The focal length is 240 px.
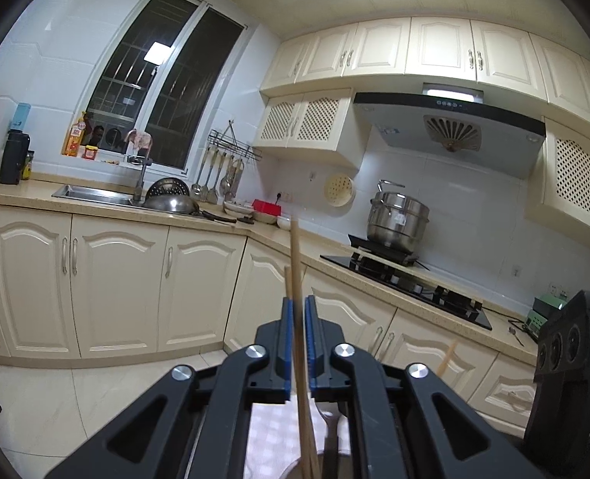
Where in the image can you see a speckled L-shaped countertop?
(30, 197)

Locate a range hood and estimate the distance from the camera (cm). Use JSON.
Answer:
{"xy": [448, 121], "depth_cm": 80.9}

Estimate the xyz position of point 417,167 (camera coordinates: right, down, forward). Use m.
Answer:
(0.718, -0.429, 1.230)

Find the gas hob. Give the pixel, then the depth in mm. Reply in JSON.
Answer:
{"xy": [417, 284], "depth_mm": 789}

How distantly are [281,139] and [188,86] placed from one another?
76.2 cm

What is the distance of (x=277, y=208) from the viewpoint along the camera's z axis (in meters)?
1.76

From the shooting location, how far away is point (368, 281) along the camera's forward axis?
81.5cm

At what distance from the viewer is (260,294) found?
112.2cm

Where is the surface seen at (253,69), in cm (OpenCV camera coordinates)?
(-31.1, -128.4, 144.6)

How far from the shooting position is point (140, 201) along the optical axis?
106.8 centimetres

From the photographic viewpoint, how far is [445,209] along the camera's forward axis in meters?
1.12

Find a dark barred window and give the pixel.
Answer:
(166, 86)

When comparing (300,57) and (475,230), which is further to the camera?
(300,57)

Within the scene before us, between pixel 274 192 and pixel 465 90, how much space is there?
1555mm

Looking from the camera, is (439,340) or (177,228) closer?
(439,340)

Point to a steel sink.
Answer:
(88, 193)

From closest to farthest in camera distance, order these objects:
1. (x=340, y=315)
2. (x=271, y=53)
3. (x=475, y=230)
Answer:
(x=340, y=315) < (x=475, y=230) < (x=271, y=53)

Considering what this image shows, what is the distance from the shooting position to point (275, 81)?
1.45 metres

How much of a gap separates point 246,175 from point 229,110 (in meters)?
0.52

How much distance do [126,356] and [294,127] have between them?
64.81 inches

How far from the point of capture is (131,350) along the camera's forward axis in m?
0.85

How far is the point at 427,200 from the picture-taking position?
3.896ft
